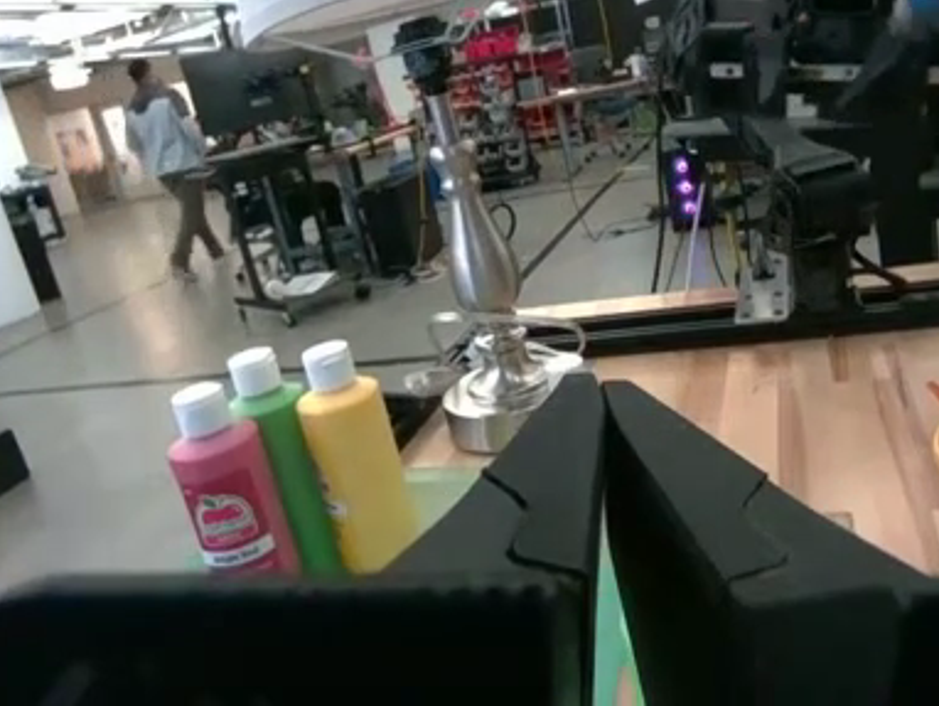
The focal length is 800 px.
Input: If the gripper swept sideways toward the green bottle at (264, 397), which of its sides, right or left, would the gripper reach last, as seen from the camera?
Output: Left
Input: Relative to the pink bottle at (220, 471), is the camera's pointing error a rightward one?
Output: Yes
Input: Before grasping, the arm should get the pink bottle at (220, 471) into the image centre. Should the camera yaw left or right?
Output: Left
Input: With col = 1 - int(2 * x / width), which index would the green bottle at (264, 397) get, column 0 or column 1?
Output: Column 1
